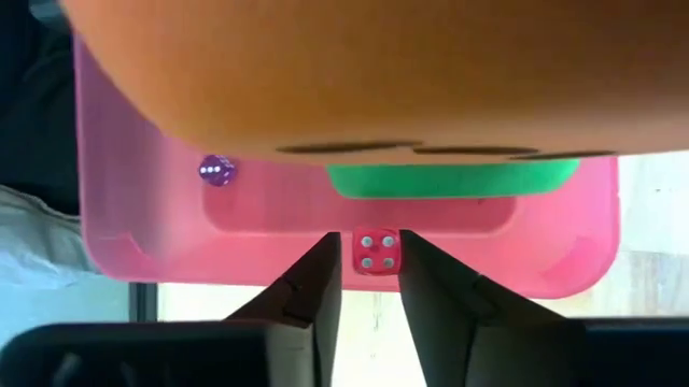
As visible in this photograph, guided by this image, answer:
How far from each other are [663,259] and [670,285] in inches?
0.45

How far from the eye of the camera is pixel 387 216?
17.7 cm

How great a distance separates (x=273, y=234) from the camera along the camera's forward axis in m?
0.19

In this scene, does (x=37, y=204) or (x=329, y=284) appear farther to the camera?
(x=37, y=204)

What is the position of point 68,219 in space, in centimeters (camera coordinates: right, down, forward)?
(-40.6, 4.1, 51.4)

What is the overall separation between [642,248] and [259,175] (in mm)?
184

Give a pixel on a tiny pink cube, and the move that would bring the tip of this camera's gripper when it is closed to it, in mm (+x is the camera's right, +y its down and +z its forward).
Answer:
(375, 251), offset (-1, -2, -8)

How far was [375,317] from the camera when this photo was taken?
0.18 m

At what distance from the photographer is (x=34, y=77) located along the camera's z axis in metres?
0.39

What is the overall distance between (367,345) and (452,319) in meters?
0.13

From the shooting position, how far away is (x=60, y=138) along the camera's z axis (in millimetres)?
417

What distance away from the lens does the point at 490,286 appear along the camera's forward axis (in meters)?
0.07

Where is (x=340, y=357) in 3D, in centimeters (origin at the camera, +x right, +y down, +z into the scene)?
(-0.1, 8.7, 18.4)

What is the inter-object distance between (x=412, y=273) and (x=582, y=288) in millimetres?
113

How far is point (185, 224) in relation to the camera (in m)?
0.20

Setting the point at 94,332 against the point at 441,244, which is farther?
the point at 441,244

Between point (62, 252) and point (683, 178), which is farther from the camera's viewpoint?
point (62, 252)

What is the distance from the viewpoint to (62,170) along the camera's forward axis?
17.51 inches
